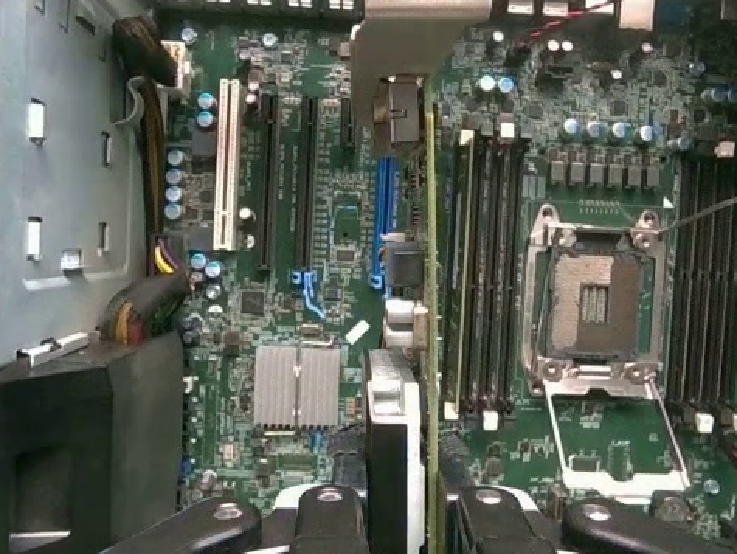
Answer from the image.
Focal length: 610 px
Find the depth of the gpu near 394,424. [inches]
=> 4.9 inches.
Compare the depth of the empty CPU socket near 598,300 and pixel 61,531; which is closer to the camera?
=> Pixel 61,531.
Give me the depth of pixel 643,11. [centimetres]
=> 29.3 centimetres.
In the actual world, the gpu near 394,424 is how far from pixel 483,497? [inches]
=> 0.9 inches.
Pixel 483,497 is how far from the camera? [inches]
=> 4.4 inches.
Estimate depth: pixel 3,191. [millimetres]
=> 178 millimetres.
